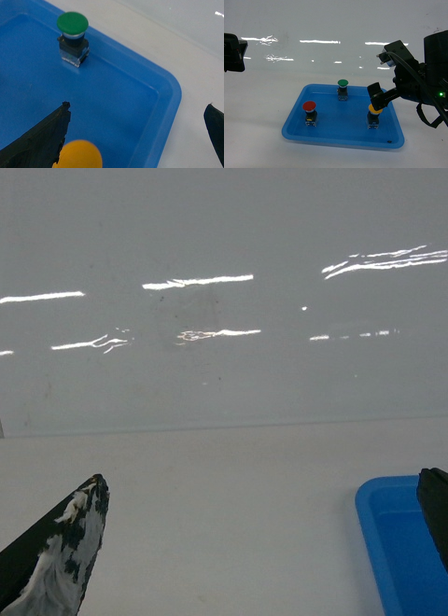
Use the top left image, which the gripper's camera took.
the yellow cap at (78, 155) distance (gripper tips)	6.6 cm
